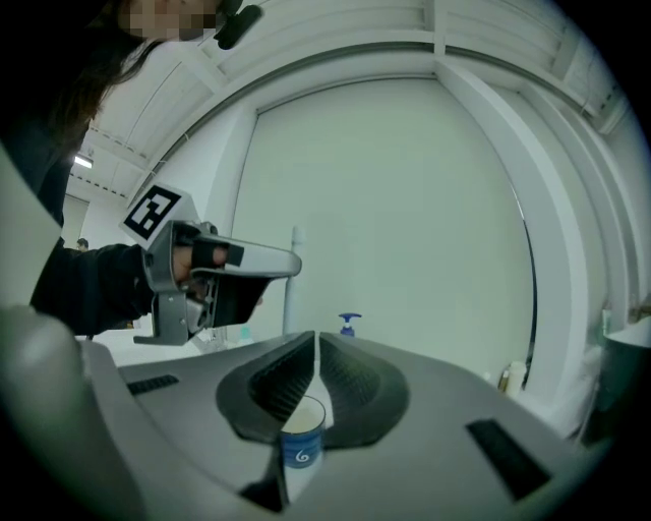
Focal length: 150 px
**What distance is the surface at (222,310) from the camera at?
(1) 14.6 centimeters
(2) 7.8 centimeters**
(1) 14.6 centimeters

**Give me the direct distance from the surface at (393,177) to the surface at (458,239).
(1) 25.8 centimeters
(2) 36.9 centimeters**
(2) 36.9 centimeters

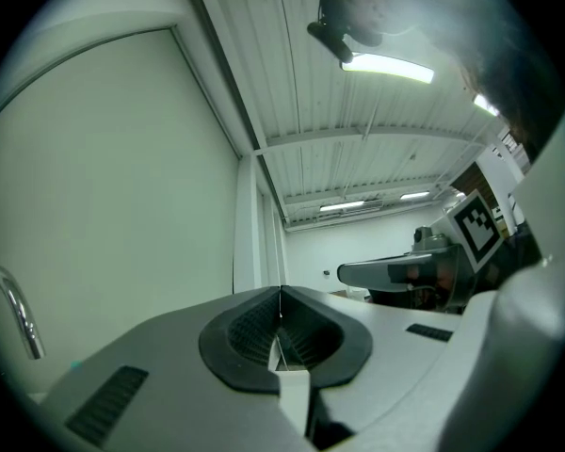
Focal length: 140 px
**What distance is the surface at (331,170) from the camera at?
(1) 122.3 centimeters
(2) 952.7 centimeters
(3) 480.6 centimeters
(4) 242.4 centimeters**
(4) 242.4 centimeters

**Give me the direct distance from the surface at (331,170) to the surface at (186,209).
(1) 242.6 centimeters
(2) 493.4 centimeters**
(1) 242.6 centimeters

